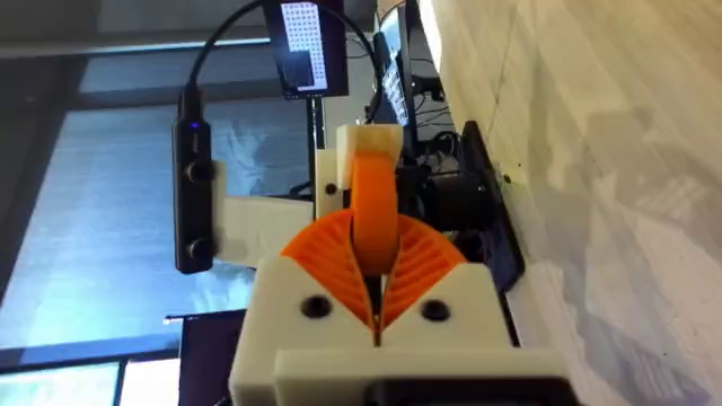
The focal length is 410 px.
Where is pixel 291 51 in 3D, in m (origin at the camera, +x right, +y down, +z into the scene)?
(-0.329, -0.645, 1.824)

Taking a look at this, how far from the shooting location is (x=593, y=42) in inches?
10.52

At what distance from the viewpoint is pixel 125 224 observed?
2142 mm

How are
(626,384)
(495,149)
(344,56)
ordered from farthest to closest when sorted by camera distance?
1. (344,56)
2. (495,149)
3. (626,384)

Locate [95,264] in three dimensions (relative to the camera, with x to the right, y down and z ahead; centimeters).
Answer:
(-134.7, 33.6, 205.0)

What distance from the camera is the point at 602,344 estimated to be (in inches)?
11.06

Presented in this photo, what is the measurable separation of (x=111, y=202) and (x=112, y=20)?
118.4 cm

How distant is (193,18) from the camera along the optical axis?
2.610m

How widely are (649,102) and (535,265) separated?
0.186 metres

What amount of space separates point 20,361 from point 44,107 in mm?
1441

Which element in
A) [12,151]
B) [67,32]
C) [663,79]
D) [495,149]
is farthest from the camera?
[67,32]

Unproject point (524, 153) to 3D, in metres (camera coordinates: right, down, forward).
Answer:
(0.145, -0.040, 0.378)

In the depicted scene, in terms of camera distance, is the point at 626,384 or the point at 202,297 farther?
the point at 202,297

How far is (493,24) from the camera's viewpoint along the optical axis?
0.424 meters

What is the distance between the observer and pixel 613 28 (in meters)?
0.248

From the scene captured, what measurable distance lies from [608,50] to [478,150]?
0.733 ft

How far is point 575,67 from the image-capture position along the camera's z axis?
0.948 feet

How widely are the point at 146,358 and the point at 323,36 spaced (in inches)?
66.36

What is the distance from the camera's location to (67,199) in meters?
2.195

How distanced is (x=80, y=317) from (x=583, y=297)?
7.488 ft

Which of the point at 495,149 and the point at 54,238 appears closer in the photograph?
the point at 495,149

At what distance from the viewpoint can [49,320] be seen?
1.931 metres

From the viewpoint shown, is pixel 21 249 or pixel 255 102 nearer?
pixel 21 249
